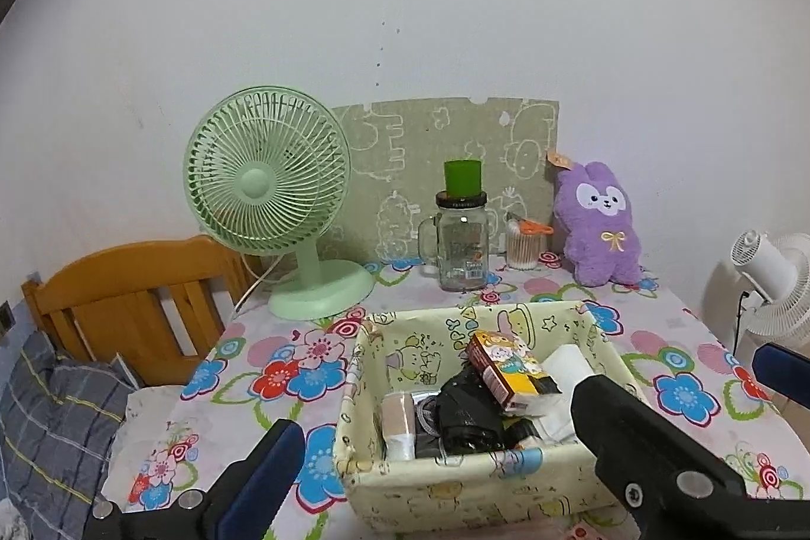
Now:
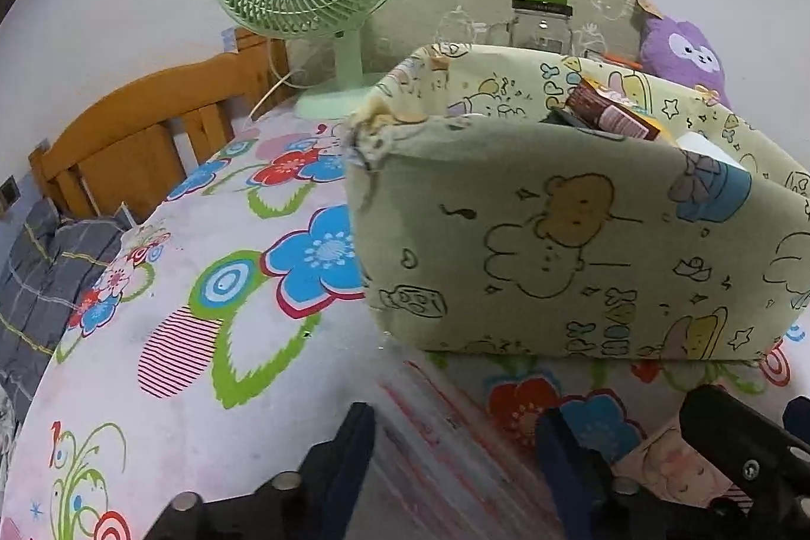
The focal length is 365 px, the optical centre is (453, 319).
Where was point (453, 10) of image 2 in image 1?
[390, 196]
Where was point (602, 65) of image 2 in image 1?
[491, 307]
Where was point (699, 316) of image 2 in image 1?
[544, 502]
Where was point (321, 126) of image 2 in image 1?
[295, 332]
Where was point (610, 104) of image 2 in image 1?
[488, 365]
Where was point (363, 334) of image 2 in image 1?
[355, 524]
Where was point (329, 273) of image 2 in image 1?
[327, 483]
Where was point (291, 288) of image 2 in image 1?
[305, 493]
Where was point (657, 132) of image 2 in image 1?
[513, 392]
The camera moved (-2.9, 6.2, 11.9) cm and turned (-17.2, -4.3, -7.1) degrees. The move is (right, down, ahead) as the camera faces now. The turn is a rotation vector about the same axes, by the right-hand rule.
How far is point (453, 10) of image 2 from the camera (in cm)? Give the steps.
Match in image 1: (390, 196)
Lens distortion: too large to triangulate
Depth ≈ 38.8 cm
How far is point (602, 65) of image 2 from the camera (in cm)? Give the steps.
Match in image 1: (491, 307)
Lens distortion: too large to triangulate
Depth ≈ 16.8 cm
